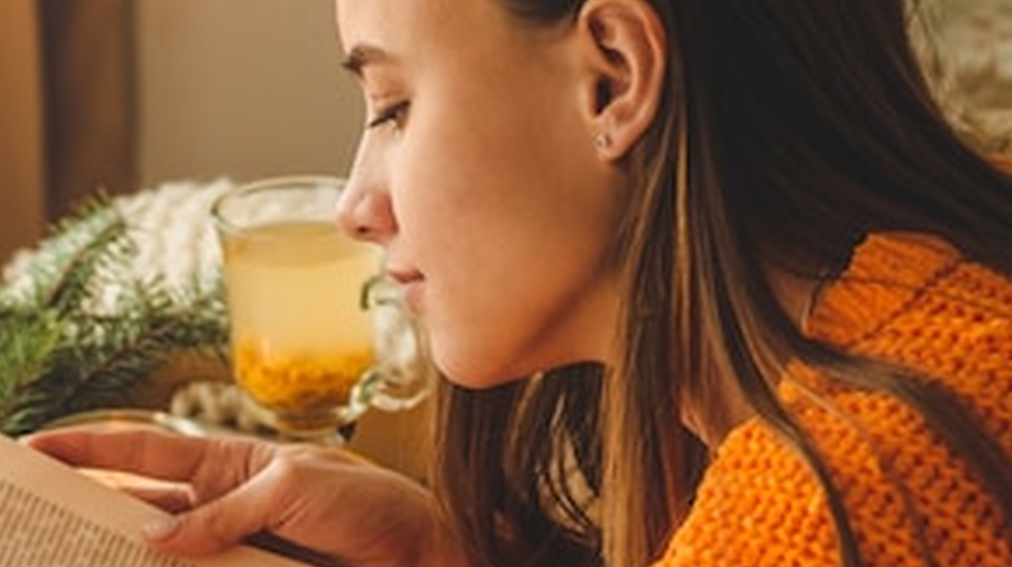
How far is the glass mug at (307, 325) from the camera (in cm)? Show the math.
Edges: (226, 191), (347, 440)
Physical span ~ 17.2 cm
Apparent span = sqrt((347 - 226)**2 + (440 - 191)**2) = 277 px
Focal length ~ 2260 px
Depth = focal length * physical span / apparent span = 2260 * 17.2 / 277 = 140.3 cm
